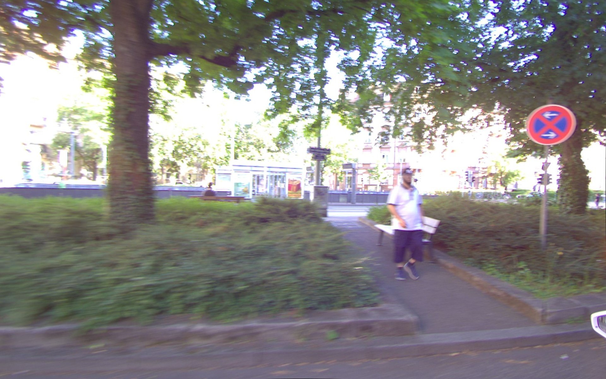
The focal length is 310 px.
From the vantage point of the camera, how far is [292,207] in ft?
23.4

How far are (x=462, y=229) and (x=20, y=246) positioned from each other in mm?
6993

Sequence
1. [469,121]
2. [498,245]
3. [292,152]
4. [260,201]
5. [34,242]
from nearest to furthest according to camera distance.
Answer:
[34,242] < [498,245] < [260,201] < [469,121] < [292,152]

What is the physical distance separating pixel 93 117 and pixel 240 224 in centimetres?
3641

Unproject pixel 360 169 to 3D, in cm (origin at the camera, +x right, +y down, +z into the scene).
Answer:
(1034, -404, 5774)

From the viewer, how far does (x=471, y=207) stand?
684cm

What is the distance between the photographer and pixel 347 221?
1083 centimetres

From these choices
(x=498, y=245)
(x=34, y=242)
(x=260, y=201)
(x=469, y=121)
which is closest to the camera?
(x=34, y=242)

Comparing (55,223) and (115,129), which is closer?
(55,223)

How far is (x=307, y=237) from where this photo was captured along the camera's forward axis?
527 centimetres

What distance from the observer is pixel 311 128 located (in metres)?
9.65

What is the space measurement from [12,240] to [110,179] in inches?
59.2

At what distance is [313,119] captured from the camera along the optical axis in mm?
9608

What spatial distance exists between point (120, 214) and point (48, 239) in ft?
3.30

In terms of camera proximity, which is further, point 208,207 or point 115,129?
point 208,207

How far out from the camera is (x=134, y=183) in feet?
17.6

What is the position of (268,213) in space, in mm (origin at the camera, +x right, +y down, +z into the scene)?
(-817, 460, 6962)

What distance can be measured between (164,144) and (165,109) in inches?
1087

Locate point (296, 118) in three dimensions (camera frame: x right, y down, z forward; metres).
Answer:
(-0.25, -1.92, 8.52)

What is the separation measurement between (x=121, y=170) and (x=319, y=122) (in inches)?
229

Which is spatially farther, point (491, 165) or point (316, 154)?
point (491, 165)

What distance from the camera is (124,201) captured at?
5.29 m

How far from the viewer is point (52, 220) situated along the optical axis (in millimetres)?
4942
